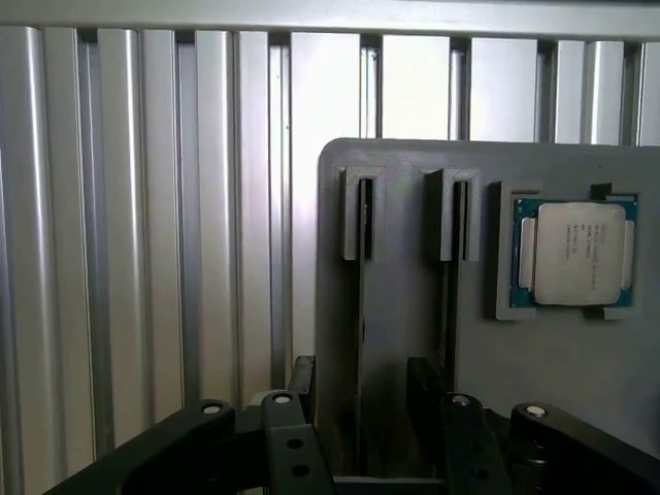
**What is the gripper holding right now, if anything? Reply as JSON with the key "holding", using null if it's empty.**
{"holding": null}

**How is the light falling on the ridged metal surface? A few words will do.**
Bright glare near the top centre

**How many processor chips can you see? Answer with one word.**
One

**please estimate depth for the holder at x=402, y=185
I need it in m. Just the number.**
0.173

